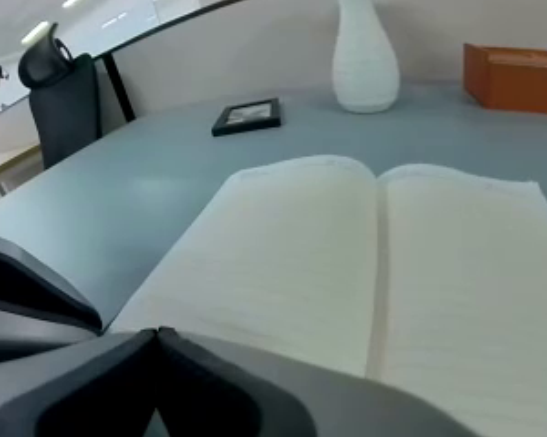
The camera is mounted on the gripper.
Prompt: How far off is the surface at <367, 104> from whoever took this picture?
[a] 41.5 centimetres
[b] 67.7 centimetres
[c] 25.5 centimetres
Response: a

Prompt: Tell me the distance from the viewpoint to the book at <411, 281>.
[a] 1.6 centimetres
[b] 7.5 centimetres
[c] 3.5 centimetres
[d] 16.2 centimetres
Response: d

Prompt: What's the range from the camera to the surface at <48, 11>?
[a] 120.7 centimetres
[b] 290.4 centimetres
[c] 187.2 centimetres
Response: b

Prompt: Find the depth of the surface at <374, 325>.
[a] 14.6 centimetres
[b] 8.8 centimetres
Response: a

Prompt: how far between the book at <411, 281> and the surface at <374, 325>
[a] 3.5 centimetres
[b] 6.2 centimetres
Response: a

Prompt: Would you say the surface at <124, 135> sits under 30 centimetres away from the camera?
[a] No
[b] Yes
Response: a

